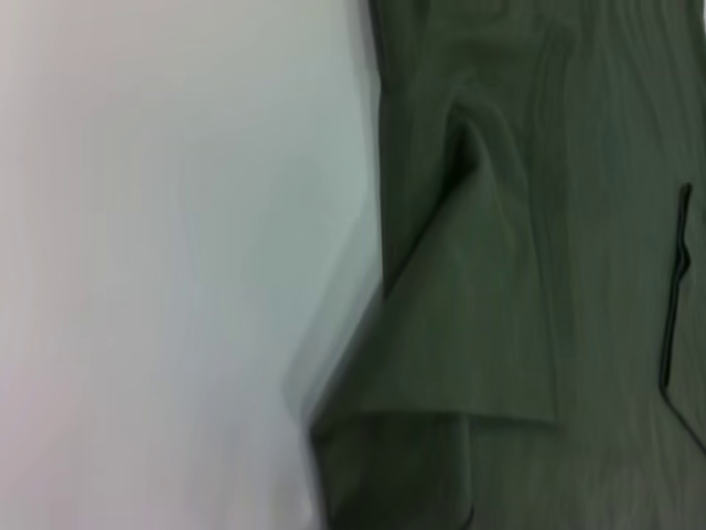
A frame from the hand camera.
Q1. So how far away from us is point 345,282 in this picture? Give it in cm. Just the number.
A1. 21.6

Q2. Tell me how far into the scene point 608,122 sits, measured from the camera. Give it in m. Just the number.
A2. 0.410

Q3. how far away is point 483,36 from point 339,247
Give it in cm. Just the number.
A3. 13.9

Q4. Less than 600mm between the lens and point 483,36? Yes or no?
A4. yes

